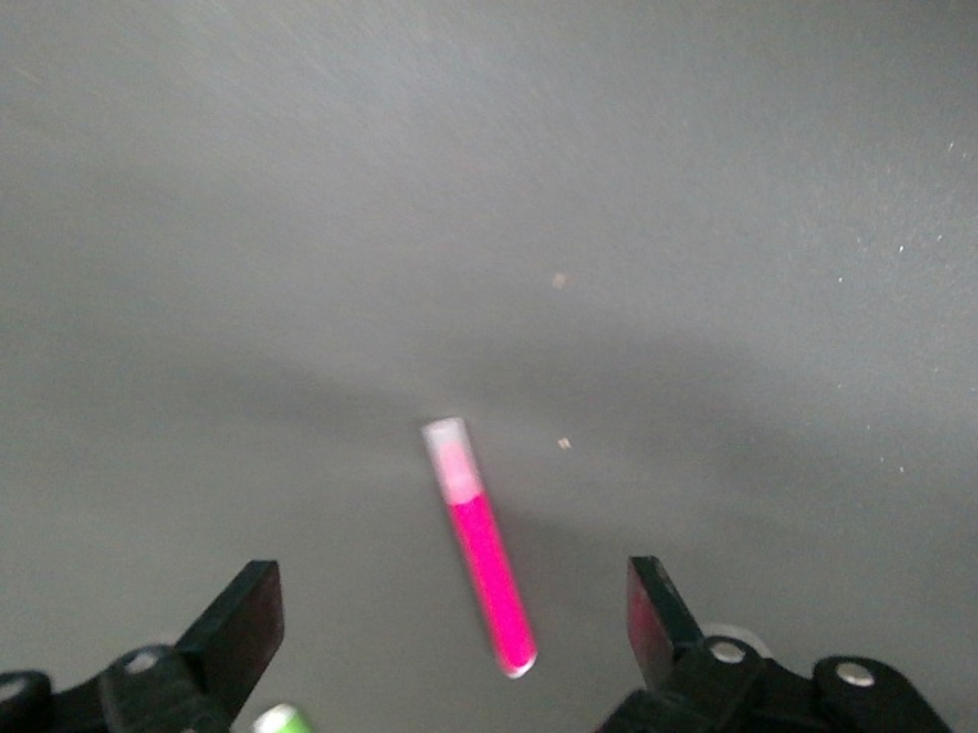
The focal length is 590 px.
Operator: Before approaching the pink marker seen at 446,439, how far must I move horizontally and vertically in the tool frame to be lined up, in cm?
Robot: left: 1.0 cm, up: 2.4 cm
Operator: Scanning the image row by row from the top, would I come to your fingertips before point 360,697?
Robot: yes
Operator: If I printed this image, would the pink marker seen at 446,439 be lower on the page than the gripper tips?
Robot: no
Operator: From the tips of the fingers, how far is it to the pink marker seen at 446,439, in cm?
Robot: about 10.3 cm
